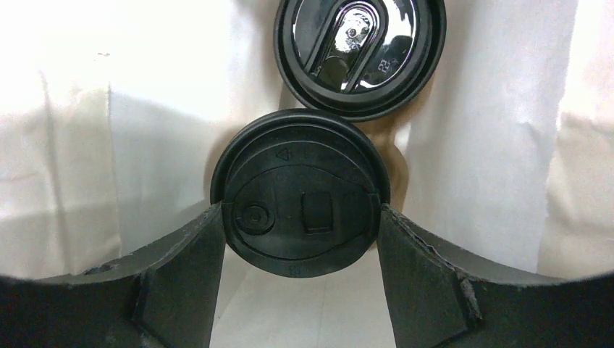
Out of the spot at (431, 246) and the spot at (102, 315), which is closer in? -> The spot at (102, 315).
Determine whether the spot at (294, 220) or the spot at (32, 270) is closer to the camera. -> The spot at (294, 220).
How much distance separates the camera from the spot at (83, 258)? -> 9.2 inches.
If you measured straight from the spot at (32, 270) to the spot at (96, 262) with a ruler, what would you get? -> 1.5 inches.
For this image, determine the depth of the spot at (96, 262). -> 9.4 inches.
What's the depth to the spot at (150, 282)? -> 2.9 inches.
